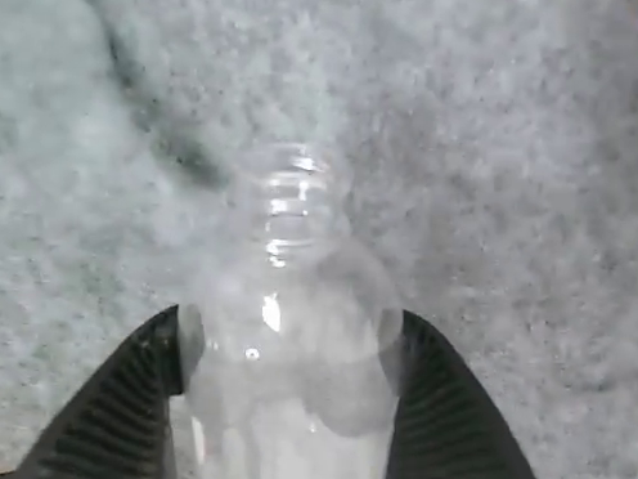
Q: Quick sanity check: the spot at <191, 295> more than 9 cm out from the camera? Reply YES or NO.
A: YES
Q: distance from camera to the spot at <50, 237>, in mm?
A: 142 mm
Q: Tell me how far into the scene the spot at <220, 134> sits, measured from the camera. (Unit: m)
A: 0.131 m
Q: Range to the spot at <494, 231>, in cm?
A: 14.2 cm
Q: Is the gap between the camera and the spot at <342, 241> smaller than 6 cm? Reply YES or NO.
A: NO
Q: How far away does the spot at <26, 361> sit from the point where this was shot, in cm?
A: 15.9 cm
